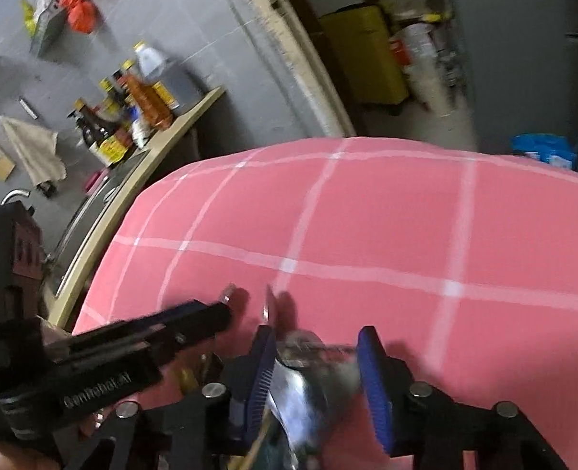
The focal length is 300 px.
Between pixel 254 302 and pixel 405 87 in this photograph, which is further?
pixel 405 87

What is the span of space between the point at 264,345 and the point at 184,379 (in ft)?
0.331

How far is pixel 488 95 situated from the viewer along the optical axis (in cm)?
70.7

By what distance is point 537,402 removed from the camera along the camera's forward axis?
0.079 meters

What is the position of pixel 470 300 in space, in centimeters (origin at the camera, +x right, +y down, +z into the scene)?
(9.1, 3.2, 12.6)

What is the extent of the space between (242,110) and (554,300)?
2.594 ft

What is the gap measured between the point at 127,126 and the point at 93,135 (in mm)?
120

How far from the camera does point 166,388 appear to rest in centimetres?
18.5

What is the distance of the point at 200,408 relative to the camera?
0.069 meters

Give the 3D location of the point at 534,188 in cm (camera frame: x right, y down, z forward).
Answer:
(15.7, -3.5, 14.0)

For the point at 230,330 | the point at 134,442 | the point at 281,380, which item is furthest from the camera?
the point at 230,330

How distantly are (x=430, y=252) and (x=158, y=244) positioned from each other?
24.7cm

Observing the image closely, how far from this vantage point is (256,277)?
20.1 cm

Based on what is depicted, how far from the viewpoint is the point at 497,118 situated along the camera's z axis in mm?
756

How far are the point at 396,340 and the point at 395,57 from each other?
150.4 cm

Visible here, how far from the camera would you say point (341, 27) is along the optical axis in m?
1.171

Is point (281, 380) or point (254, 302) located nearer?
point (281, 380)

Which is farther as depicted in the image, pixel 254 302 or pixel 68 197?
pixel 68 197

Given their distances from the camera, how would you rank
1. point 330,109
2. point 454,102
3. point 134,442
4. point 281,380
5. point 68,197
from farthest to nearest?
point 454,102 → point 68,197 → point 330,109 → point 281,380 → point 134,442

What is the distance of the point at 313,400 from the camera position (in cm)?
12.3

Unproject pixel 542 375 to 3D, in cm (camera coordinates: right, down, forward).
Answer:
(11.4, 6.2, 8.5)

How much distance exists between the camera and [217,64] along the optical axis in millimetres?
642

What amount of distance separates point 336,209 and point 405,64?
4.559ft
